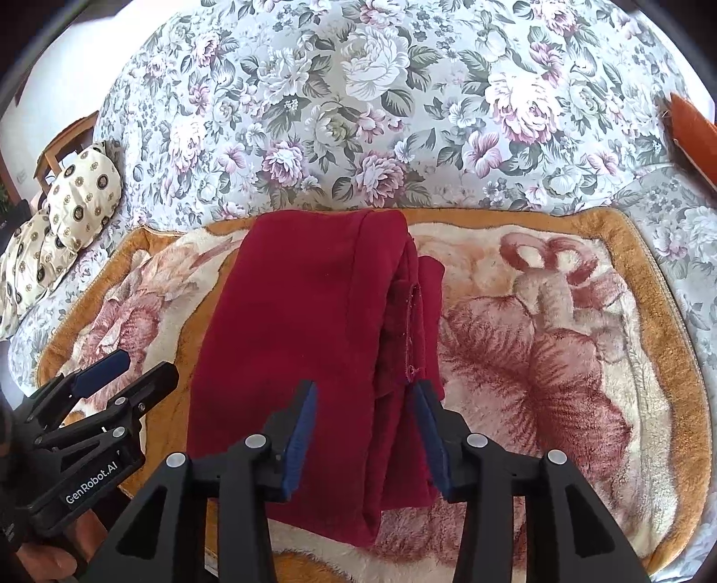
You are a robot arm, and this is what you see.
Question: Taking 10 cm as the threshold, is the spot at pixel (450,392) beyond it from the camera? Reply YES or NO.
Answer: YES

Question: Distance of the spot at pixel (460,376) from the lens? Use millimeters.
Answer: 202 mm

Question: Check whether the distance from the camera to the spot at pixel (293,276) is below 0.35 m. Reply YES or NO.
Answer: YES

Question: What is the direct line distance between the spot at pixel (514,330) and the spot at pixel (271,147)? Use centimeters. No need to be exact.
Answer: 42 cm

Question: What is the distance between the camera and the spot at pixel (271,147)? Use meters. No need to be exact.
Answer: 0.36 m

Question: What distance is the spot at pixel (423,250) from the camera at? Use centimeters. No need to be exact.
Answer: 31 cm

